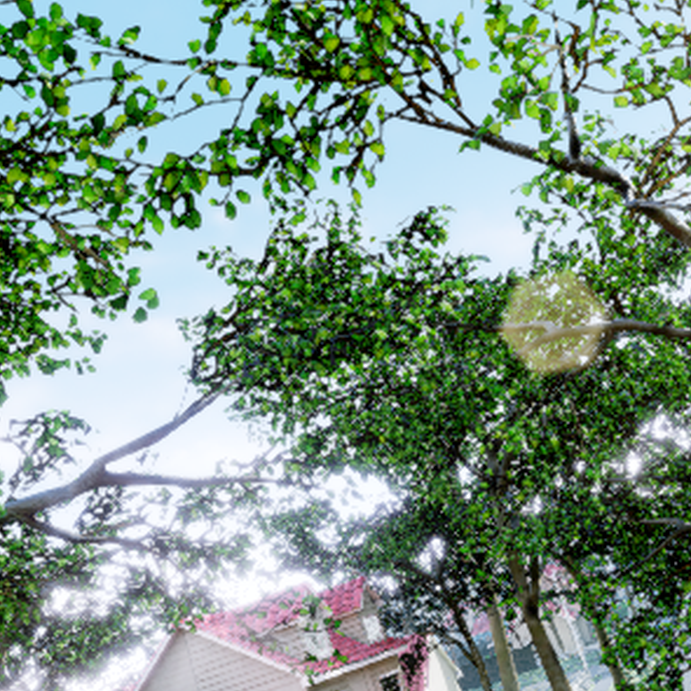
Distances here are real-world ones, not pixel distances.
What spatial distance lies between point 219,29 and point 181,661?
23613mm

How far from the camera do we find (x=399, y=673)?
29.4m

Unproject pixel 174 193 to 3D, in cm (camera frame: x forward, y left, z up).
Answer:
(685, 139, 120)

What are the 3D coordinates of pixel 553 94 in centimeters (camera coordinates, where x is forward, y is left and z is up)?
(519, -141, 159)

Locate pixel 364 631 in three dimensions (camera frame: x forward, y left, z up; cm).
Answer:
(2836, -80, -1147)

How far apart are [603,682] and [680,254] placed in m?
30.6

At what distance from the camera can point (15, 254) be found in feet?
39.6

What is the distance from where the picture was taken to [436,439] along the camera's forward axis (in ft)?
87.4

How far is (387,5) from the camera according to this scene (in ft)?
20.3

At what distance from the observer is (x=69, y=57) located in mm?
6972

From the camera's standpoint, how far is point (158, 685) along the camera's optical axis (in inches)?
1003

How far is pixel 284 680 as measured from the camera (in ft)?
76.9

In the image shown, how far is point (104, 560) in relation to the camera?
1425cm

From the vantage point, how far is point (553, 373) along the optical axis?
27443 millimetres

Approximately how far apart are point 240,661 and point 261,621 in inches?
58.2
